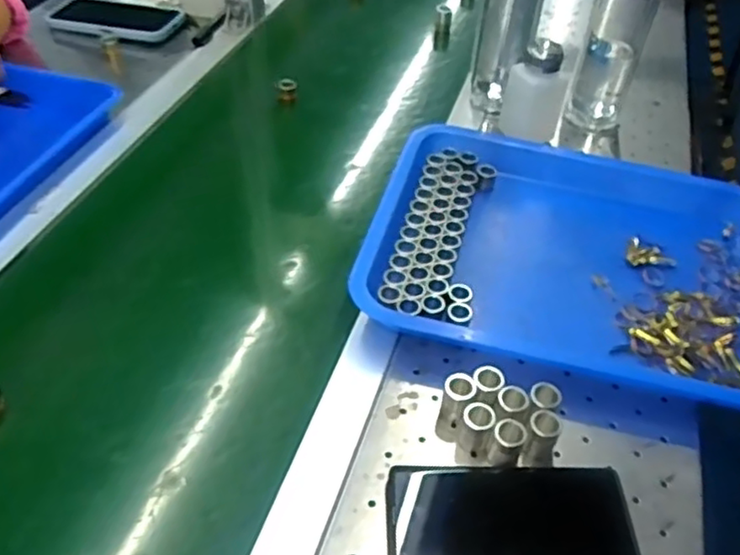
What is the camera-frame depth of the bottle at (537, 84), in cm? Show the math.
Edge pixels: (547, 38), (526, 140)
Physical size parallel to the image plane ~ 11.5 cm
Size in the image = sqrt((547 - 526)**2 + (140 - 38)**2) = 104 px
Focal length ~ 660 px
Depth = focal length * physical size / size in the image = 660 * 11.5 / 104 = 73.0 cm
